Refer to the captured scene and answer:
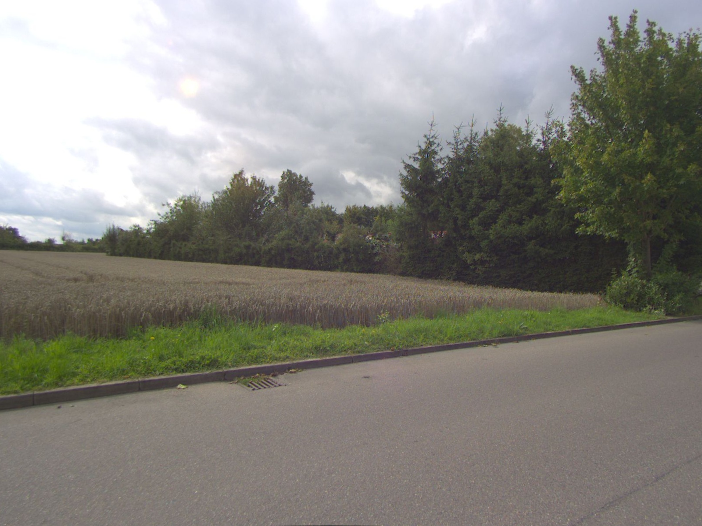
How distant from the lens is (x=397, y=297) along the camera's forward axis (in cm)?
994

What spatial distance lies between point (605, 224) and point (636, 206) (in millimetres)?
1825

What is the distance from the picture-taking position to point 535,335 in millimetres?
9166

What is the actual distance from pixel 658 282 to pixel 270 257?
28.4 metres

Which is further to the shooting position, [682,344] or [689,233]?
[689,233]

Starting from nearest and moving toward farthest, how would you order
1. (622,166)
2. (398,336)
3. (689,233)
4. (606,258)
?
(398,336)
(622,166)
(689,233)
(606,258)

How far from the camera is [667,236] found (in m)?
16.2

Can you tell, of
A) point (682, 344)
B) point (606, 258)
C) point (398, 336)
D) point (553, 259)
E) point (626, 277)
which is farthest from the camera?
point (553, 259)

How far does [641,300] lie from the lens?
14.3 metres

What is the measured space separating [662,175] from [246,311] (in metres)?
12.9

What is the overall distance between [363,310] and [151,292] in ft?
13.8

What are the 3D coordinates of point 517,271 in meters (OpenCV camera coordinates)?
(8.18, 0.44, 21.74)

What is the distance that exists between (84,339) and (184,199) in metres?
57.1

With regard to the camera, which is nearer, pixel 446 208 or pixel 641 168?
pixel 641 168

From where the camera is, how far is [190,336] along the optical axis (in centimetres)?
633

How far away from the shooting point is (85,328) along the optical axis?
609 cm

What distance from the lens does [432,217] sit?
25311mm

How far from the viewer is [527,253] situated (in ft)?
69.0

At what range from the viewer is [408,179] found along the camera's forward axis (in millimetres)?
25561

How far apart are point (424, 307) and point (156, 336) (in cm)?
608

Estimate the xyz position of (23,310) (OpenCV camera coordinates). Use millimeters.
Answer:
(-4406, 611, 5617)

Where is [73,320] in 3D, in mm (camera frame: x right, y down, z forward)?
(-3976, 796, 6021)
